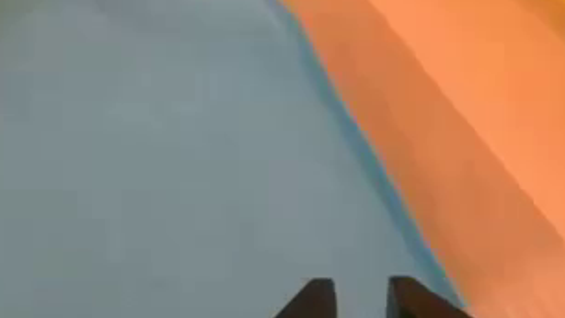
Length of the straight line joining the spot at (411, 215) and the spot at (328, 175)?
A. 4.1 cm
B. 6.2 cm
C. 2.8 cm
C
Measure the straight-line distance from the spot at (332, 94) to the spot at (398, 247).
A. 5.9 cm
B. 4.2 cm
A
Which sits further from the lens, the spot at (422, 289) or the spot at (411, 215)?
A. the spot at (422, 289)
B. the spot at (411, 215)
B
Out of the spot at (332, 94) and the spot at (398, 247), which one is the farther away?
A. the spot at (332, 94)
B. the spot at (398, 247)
A
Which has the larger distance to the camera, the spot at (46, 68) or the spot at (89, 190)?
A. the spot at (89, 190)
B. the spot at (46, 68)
B
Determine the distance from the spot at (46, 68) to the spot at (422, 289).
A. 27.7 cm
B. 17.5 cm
B
